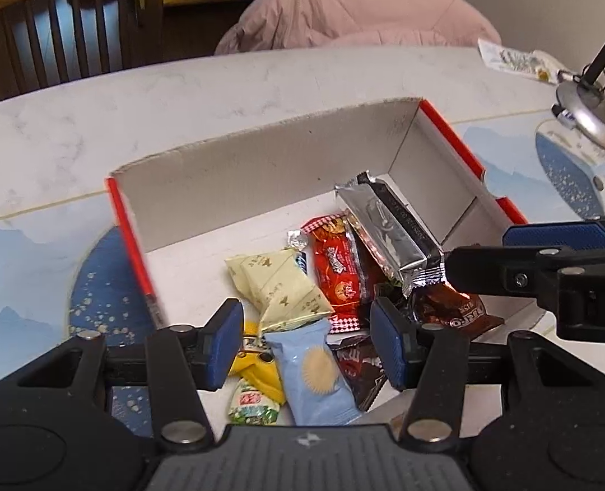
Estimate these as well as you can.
What's the depth to the surface at x=172, y=107? Roughly is fine.
Answer:
Depth: 0.44m.
Tell me the distance from the viewpoint to the open cardboard box at pixel x=268, y=165. Roughly is fine.
Answer:
Roughly 0.34m.
Depth to the surface at x=221, y=1, please. Roughly is fine.
Answer:
I'd say 1.69m.
Identify whichever of the surface at x=543, y=364 and the red packet at pixel x=338, y=272 lies farther from the camera.
Answer:
The red packet at pixel x=338, y=272 is more distant.
What's the distance to the silver foil packet at pixel x=388, y=227 from the camera position? Roughly is fine.
Answer:
I'd say 0.32m.
depth of the light-blue biscuit packet at pixel x=312, y=375
Roughly is fine.
Answer:
That's 0.29m.
depth of the surface at x=322, y=387
Roughly is fine.
Answer:
I'd say 0.29m.
From this vantage point, how far off is the surface at x=289, y=291? Roughly is fine.
Answer:
Around 0.30m.
